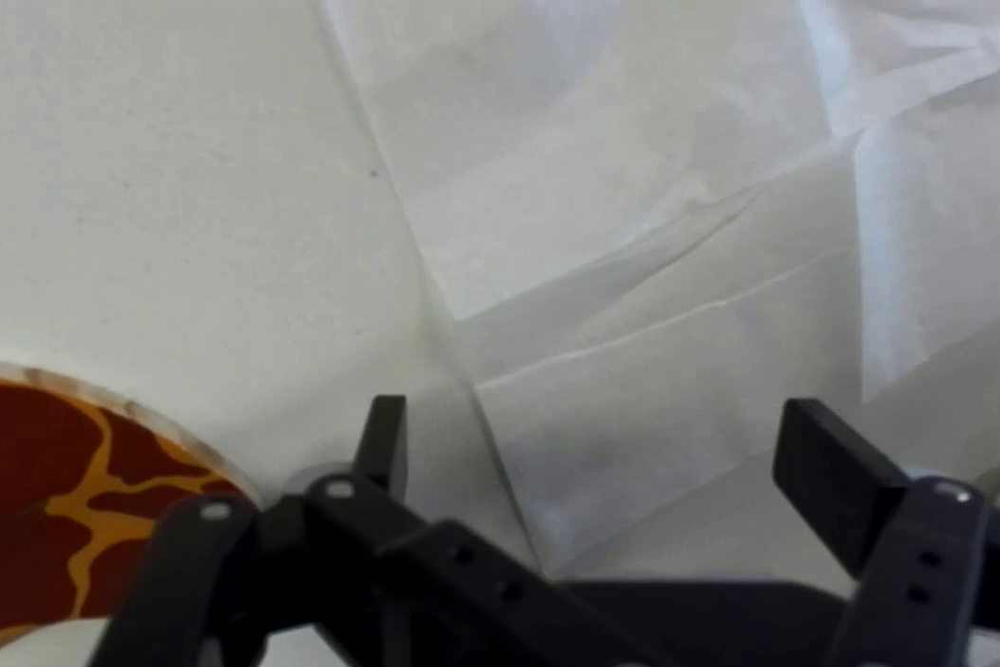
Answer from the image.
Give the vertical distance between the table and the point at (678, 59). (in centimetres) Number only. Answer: 0.0
